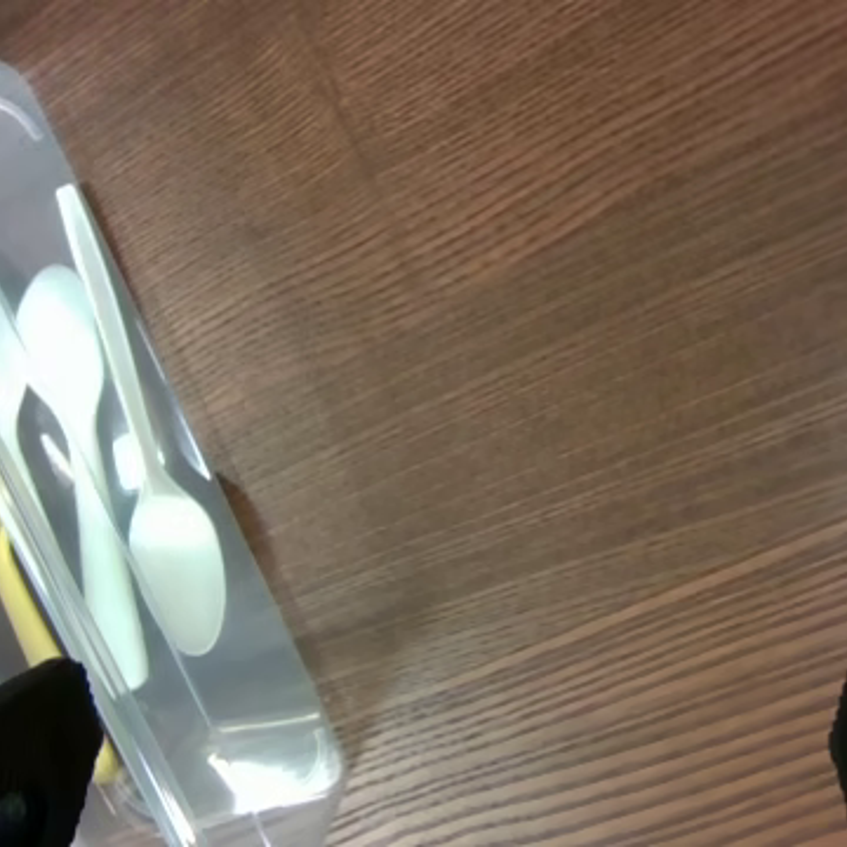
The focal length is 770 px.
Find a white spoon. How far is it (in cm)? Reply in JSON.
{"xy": [59, 337], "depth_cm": 27.2}
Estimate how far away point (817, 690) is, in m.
0.25
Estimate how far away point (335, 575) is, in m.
0.28
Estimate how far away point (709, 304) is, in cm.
23.3
